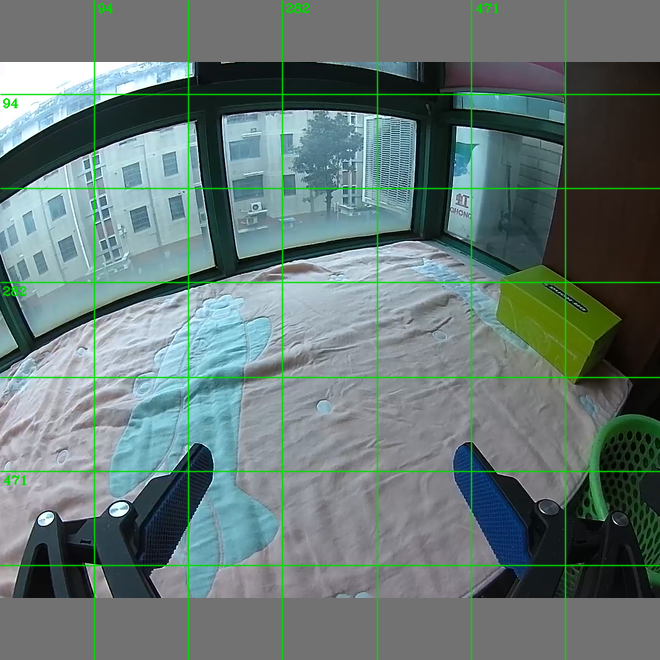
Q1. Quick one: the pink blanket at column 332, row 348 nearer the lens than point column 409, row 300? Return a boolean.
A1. true

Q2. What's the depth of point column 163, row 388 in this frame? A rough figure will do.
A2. about 15 inches

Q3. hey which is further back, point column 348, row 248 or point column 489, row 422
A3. point column 348, row 248

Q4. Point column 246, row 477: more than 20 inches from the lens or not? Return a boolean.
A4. false

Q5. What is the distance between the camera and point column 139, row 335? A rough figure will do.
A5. about 20 inches

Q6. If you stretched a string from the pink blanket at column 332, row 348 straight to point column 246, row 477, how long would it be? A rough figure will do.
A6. about 9 inches

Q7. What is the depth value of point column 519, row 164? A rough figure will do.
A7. about 28 inches

